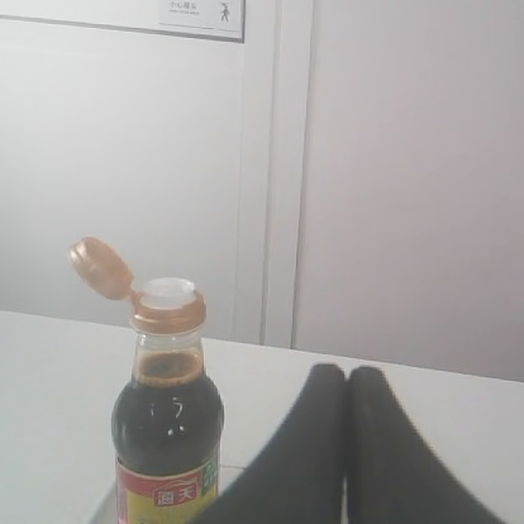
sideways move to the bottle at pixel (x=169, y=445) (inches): 3.9 to the left
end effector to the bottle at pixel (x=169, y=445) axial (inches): 7.8
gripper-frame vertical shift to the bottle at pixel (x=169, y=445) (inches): 6.4 down
